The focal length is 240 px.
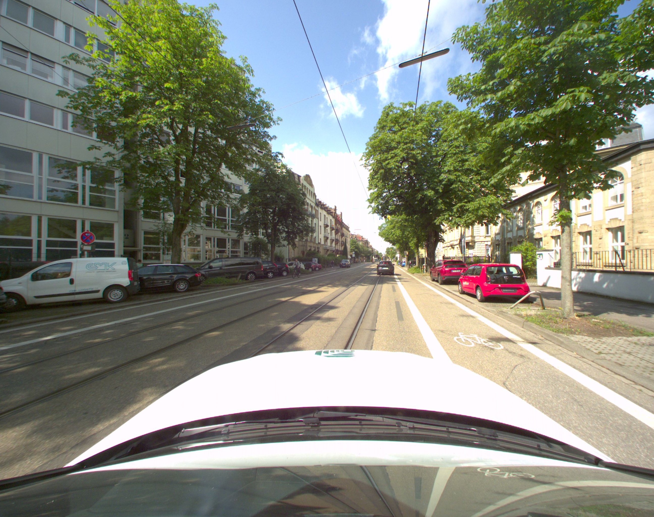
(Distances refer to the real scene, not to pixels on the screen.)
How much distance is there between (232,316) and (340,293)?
5.35 meters

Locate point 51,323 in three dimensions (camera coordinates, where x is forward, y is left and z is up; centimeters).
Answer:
(613, 701, -165)

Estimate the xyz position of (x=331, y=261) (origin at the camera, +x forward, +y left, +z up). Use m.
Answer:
(48.29, 0.02, -0.90)

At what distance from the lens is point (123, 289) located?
9.13 metres

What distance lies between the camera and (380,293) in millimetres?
11207

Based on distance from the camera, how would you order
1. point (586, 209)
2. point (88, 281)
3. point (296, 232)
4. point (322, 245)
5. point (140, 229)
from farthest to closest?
point (322, 245) → point (296, 232) → point (140, 229) → point (586, 209) → point (88, 281)

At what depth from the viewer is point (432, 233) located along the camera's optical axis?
2324 centimetres

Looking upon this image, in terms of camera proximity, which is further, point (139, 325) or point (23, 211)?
point (23, 211)

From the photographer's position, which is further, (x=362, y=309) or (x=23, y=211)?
(x=23, y=211)

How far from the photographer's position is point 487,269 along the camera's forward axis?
925 cm

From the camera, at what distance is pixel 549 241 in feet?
71.9

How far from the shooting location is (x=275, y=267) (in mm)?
21852

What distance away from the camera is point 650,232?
44.8 feet

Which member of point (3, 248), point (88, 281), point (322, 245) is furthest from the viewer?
point (322, 245)

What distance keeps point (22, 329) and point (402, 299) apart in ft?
34.7

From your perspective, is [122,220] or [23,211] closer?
[23,211]

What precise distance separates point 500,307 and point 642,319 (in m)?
2.79

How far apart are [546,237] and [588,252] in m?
4.60

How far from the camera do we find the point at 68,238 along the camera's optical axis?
1857cm

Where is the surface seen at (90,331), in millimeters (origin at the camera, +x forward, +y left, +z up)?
(5365, 5282, -1604)

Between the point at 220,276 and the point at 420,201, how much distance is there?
60.0ft

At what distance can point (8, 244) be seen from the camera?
45.2 ft

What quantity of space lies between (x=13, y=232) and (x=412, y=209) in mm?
31234
